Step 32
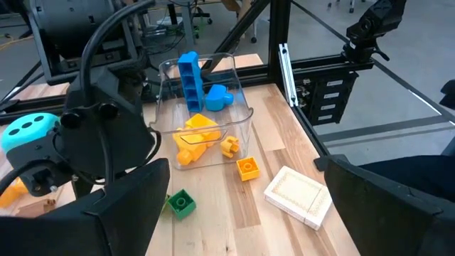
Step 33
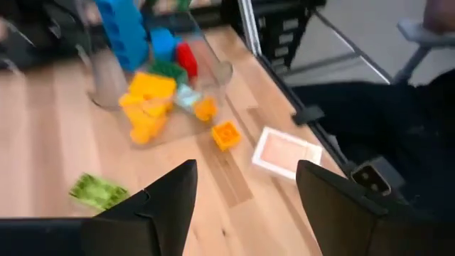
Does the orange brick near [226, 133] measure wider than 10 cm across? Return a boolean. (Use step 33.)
false

